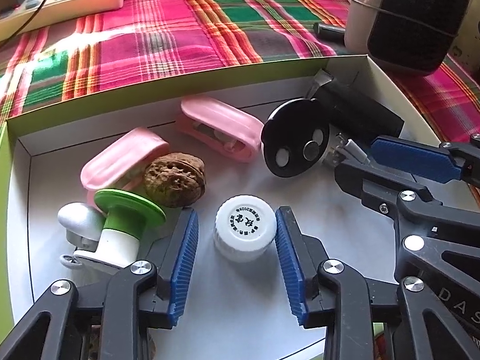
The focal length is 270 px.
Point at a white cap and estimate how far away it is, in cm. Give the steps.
Position in the image: (246, 223)
Opposite edges: (243, 262), (247, 195)
Span in the image = sqrt((247 - 243)^2 + (262 - 195)^2) = 67 px
Actual span: about 3.0 cm
Depth = focal length * actual span / span in the image = 270 * 3.0 / 67 = 12.1 cm
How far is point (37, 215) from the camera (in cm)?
11.6
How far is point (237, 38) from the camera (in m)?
0.231
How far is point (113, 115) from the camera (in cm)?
14.1
